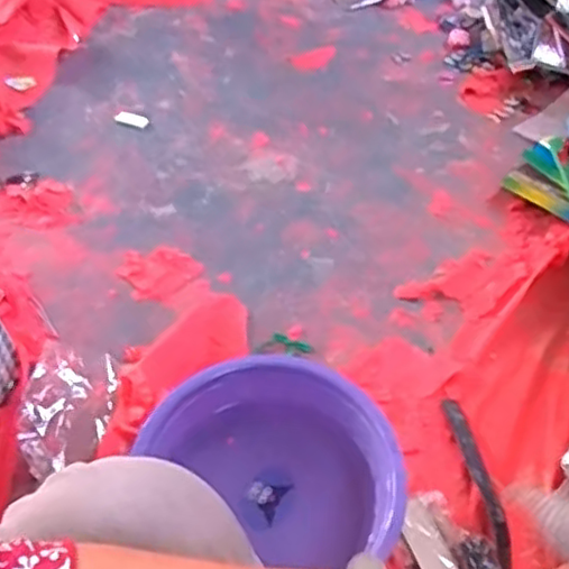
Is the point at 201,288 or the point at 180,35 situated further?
the point at 180,35

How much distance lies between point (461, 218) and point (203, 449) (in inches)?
22.84

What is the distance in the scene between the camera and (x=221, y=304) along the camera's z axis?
102.0 centimetres

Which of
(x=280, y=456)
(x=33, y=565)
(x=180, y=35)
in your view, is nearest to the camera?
(x=33, y=565)

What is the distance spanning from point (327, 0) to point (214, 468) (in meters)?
1.146

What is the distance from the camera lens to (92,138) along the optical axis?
1.341 m

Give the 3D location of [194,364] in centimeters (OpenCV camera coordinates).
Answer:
(-11.7, 10.4, 93.6)

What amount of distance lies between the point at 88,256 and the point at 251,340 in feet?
1.106

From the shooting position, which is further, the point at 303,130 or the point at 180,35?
the point at 180,35

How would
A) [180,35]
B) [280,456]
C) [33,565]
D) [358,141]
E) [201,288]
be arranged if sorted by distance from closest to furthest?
1. [33,565]
2. [280,456]
3. [201,288]
4. [358,141]
5. [180,35]

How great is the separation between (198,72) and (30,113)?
33.9 cm

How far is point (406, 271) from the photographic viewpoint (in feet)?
3.613

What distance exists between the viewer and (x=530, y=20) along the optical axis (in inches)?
54.74

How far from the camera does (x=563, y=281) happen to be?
42.06 inches

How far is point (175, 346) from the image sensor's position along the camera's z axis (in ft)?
3.110

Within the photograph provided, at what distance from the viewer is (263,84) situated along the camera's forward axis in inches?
55.49

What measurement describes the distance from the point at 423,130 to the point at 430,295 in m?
0.397

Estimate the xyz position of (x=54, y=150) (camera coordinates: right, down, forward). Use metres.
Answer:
(-0.425, -0.247, 1.308)

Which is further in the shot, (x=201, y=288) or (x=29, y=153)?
(x=29, y=153)

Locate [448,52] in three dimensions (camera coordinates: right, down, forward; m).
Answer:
(0.348, -0.493, 1.473)

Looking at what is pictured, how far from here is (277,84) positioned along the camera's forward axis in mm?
1412

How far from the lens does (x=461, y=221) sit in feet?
3.785

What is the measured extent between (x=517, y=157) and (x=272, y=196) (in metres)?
0.468
